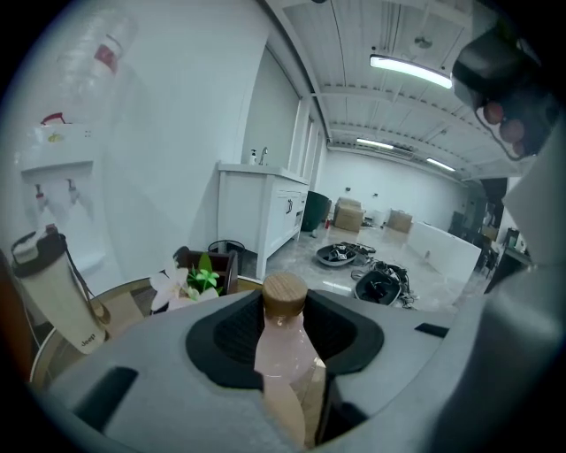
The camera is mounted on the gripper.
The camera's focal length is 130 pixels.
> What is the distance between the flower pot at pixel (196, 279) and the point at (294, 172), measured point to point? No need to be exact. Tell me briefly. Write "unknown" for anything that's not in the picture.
Approximately 2.7 m.
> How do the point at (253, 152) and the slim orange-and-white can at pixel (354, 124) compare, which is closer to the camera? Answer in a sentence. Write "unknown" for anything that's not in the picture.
unknown
